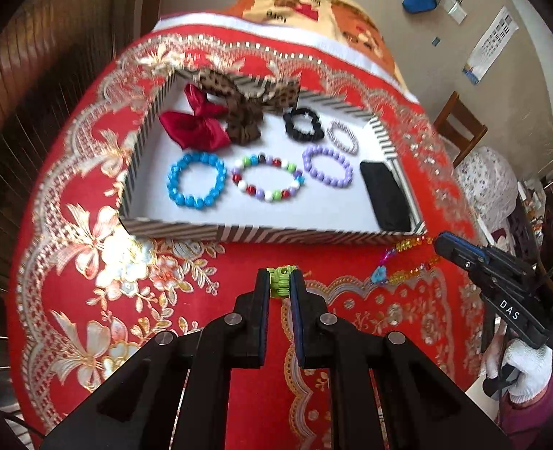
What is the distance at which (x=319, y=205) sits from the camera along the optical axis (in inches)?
9.56

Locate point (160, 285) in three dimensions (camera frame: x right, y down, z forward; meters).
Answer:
(-0.095, 0.049, 0.160)

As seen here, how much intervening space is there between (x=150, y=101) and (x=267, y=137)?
17.1 cm

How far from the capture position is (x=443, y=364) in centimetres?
21.4

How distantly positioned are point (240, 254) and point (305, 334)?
0.13 m

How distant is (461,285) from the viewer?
29.3cm

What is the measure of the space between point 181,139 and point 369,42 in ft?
2.04

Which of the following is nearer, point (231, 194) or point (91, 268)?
point (91, 268)

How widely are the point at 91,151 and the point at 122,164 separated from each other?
5.4 centimetres

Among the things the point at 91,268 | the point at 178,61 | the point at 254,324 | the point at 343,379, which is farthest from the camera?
the point at 178,61

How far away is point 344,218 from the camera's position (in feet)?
0.81

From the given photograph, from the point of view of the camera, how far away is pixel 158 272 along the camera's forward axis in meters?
0.16

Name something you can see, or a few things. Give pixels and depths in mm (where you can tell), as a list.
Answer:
- striped tray (281,235): 184 mm
- green bracelet (280,282)

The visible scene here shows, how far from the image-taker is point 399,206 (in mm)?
248

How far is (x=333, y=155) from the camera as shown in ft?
0.93

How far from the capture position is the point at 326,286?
0.684 ft

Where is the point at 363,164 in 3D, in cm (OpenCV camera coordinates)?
(11.9, -8.3, 28.2)

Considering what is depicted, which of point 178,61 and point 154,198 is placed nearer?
point 154,198
